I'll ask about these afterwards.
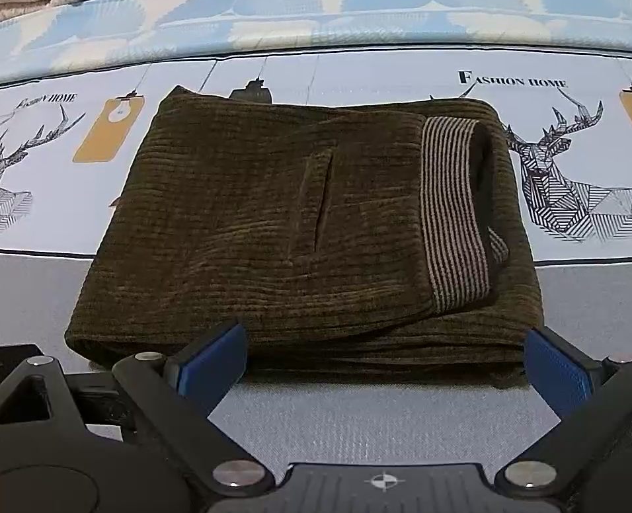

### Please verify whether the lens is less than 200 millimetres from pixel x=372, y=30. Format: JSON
{"answer": false}

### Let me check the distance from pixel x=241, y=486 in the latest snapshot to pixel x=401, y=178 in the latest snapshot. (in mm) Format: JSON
{"answer_mm": 290}

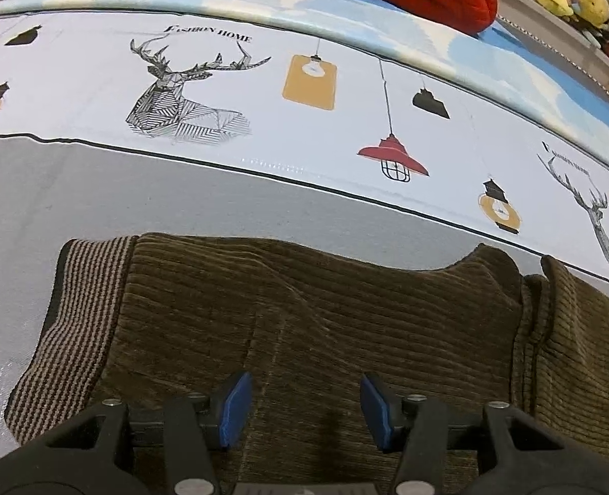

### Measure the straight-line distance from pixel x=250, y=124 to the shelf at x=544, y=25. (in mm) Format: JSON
{"answer_mm": 1266}

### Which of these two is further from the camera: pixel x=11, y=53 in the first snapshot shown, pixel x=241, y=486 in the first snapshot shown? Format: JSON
{"answer": "pixel x=11, y=53 in the first snapshot shown"}

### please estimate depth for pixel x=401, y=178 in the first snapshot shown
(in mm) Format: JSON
{"answer_mm": 329}

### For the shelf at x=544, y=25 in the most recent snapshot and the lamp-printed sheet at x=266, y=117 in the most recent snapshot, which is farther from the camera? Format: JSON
{"answer": "shelf"}

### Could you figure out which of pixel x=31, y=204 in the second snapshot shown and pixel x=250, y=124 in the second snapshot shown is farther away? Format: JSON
{"answer": "pixel x=250, y=124 in the second snapshot shown"}

